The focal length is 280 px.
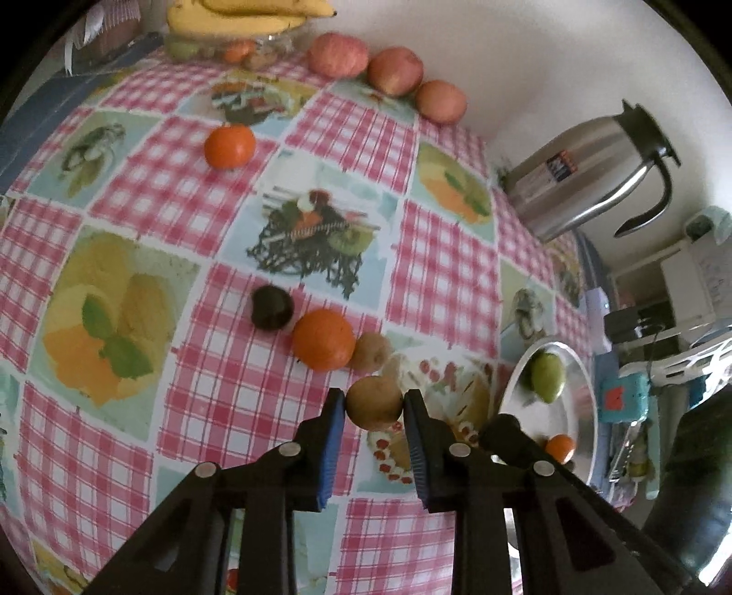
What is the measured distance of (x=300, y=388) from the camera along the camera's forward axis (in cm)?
15.8

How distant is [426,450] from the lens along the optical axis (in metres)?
0.078

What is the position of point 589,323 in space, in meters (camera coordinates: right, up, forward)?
(0.360, -0.001, 0.363)

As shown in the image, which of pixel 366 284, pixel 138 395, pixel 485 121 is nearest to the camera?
pixel 138 395

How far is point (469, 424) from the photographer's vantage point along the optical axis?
204 mm

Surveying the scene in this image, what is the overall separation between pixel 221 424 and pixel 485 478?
13.3cm

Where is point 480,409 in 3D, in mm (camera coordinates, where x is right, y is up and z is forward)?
(91, -72, 214)

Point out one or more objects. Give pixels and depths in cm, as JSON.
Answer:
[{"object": "tangerine", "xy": [323, 338], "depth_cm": 14.3}, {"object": "brown kiwi", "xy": [374, 403], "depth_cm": 11.0}, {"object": "steel kettle", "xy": [590, 174], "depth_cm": 22.8}, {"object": "dark plum", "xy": [271, 308], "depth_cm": 14.6}]

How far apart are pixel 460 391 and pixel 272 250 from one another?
17.2 cm

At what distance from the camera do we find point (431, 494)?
6.3 cm

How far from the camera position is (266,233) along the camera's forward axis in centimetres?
17.2

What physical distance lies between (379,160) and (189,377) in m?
0.235

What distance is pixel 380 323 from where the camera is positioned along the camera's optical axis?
0.192m

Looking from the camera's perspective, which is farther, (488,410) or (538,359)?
(538,359)

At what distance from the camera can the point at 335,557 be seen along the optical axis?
0.436 feet

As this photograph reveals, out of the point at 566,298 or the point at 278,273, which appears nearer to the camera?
the point at 278,273

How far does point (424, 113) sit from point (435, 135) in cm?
4.2

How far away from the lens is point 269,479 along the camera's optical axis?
0.206 ft
